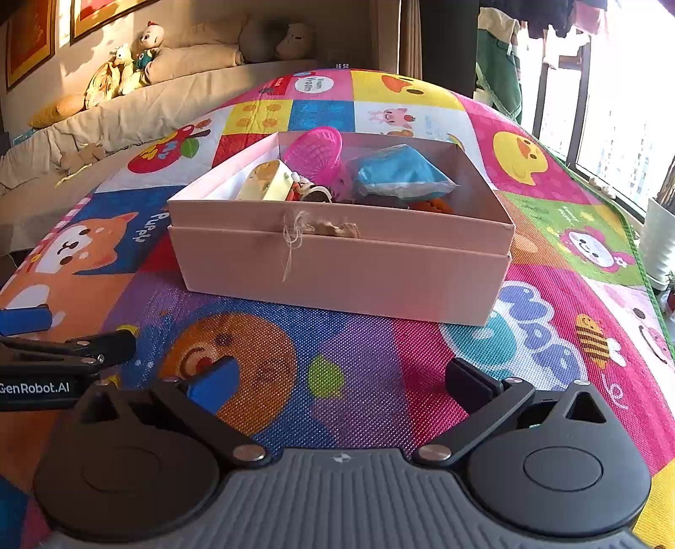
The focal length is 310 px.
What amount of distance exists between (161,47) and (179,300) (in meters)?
1.543

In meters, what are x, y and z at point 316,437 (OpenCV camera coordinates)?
(-0.011, 0.067, 0.126)

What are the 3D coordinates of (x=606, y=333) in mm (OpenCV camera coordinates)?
(197, 36, 168)

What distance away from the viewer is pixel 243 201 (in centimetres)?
15.4

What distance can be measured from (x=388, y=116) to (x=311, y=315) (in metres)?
0.395

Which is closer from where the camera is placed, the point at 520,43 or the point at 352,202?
the point at 352,202

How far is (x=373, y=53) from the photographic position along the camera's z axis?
834 mm

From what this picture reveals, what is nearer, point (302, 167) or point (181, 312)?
point (181, 312)

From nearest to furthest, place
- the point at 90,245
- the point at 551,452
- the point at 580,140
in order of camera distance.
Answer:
1. the point at 551,452
2. the point at 90,245
3. the point at 580,140

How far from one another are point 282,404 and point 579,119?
2991mm

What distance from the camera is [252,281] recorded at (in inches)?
7.17

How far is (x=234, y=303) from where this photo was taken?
19.3cm

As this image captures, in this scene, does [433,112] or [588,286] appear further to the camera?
[433,112]

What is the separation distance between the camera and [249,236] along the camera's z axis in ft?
0.535

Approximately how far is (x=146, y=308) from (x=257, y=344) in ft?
0.305

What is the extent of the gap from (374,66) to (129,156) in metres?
0.962

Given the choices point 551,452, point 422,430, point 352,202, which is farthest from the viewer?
point 352,202

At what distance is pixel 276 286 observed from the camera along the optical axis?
0.181 meters

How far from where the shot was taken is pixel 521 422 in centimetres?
7.6

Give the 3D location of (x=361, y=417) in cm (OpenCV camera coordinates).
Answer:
(1.0, 6.0, 13.4)

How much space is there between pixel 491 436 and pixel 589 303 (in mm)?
213

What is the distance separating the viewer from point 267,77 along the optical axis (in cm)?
101.4

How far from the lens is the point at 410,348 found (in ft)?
0.544
